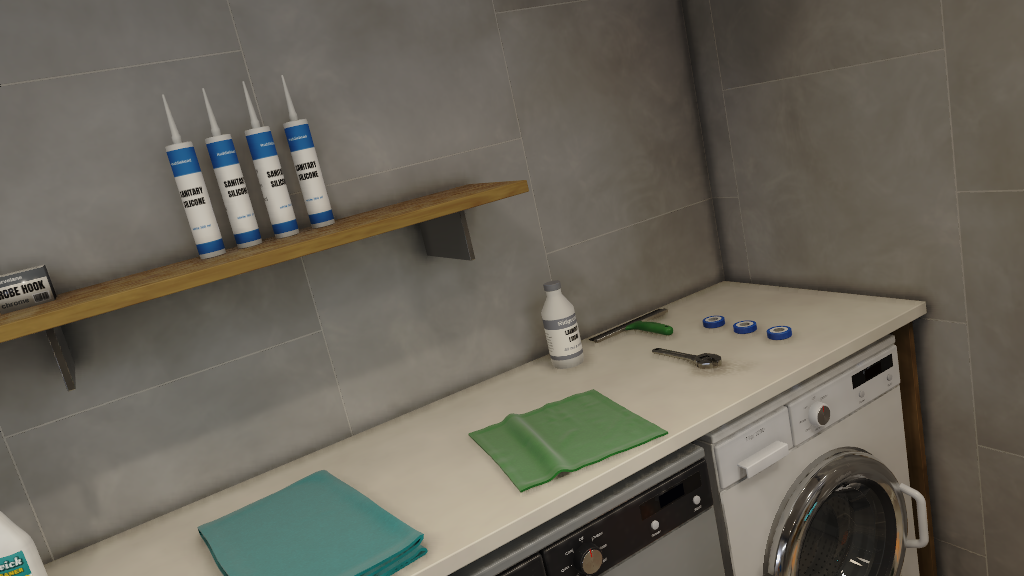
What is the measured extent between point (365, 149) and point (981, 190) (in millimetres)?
1299

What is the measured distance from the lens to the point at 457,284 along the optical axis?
5.819ft

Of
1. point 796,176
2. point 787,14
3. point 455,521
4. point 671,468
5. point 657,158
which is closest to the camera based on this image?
point 455,521

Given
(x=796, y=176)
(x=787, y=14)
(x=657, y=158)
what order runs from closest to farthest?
(x=787, y=14) → (x=796, y=176) → (x=657, y=158)

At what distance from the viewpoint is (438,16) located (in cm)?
169.0

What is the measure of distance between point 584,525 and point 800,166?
1.12 m

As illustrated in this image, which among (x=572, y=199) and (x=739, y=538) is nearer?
(x=739, y=538)

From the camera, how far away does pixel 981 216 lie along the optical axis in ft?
5.09

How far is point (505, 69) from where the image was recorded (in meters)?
1.79

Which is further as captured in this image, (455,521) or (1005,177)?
(1005,177)

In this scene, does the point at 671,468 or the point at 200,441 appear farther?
the point at 200,441

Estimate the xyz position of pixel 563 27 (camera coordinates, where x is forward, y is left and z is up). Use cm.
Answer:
(186.4, -12.9, 65.4)

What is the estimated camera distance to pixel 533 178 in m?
1.86

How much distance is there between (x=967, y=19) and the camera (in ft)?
4.79

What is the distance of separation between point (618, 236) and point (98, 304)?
1.27m

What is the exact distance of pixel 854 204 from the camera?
179.1 cm

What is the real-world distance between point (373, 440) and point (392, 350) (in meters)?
0.21

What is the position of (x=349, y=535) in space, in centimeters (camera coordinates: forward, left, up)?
(120.0, 26.3, -40.0)

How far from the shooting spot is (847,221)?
1821 mm

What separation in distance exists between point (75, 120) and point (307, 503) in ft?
2.66

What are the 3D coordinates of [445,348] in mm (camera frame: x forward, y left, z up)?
(1772, 159, -144)

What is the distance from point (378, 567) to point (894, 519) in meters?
1.25

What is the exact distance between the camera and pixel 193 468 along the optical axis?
4.931 ft
